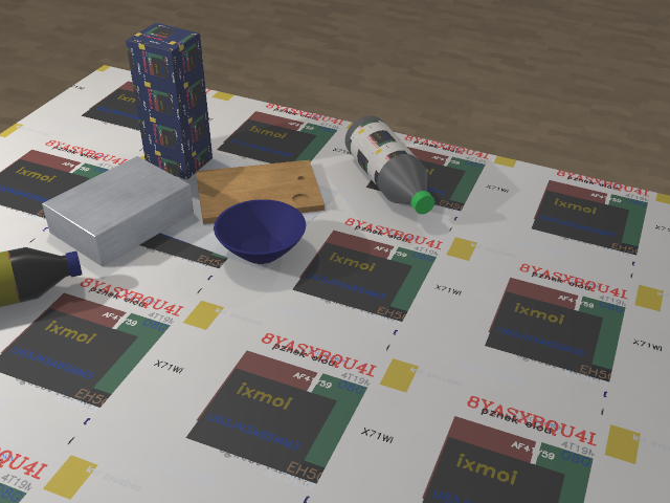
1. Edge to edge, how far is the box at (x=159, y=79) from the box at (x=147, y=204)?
3.8 cm
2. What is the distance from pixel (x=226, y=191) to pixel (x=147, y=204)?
13.3 cm
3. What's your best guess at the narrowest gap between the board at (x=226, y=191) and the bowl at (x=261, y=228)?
3.1 cm
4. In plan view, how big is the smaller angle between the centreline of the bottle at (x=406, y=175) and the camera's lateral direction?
67°
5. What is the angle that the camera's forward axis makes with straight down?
51°
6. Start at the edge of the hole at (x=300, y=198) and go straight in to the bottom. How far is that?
0.4 cm
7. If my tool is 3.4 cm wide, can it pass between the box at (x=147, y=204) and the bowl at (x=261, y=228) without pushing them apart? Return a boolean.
True
